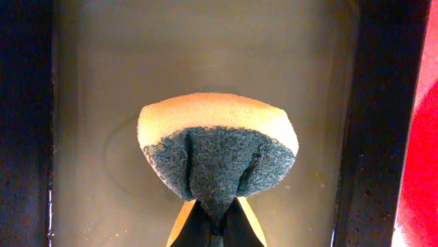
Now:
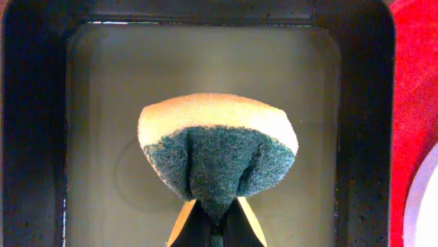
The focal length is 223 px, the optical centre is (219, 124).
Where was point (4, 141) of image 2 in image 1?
out of view
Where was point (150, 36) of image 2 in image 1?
out of view
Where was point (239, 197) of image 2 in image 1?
on the gripper
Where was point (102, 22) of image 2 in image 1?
out of view
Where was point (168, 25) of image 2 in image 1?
out of view
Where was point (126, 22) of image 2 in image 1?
out of view
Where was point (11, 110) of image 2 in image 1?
out of view
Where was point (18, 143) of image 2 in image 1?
out of view
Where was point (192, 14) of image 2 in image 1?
out of view
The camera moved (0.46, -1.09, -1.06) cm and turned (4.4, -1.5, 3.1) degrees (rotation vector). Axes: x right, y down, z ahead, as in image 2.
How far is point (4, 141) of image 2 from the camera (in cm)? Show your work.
In image 1: out of view, so can't triangulate
Depth by eye ≈ 10.7 cm
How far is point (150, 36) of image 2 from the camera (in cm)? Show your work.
In image 1: out of view, so can't triangulate
Depth by eye ≈ 14.4 cm
